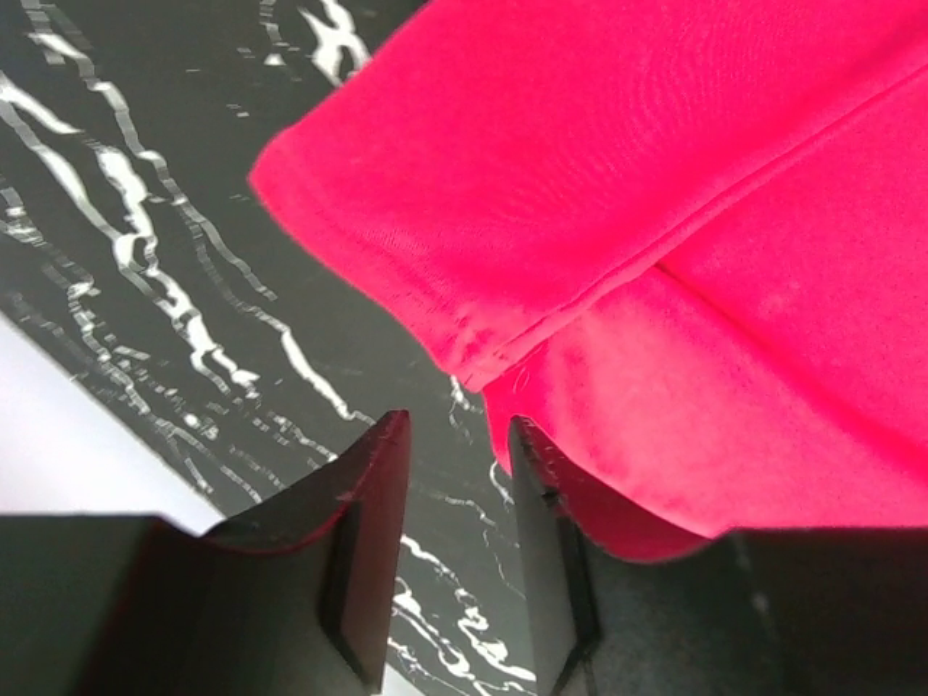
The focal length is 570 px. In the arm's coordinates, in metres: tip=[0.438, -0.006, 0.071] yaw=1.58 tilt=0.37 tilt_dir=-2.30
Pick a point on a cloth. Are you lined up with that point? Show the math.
Cloth: pixel (640, 216)
Going straight down, the gripper lands at: (498, 336)
Error right in the picture ≈ 0.036 m
Error up in the picture ≈ 0.046 m
Picture right, in the arm's axes = (cos(yaw), sin(yaw)) = (cos(1.58), sin(1.58)) = (-0.009, 1.000)
Picture up, in the arm's axes = (-sin(yaw), cos(yaw)) = (-1.000, -0.009)
Move = error right * picture right + error up * picture up = 0.036 * (-0.009, 1.000) + 0.046 * (-1.000, -0.009) = (-0.046, 0.036) m
New position = tip + move = (0.438, -0.006) + (-0.046, 0.036) = (0.392, 0.030) m
Distance to move = sqrt((-0.046)^2 + 0.036^2) = 0.058 m
Lined up (within 0.02 m)? 0.058 >= 0.02, so no
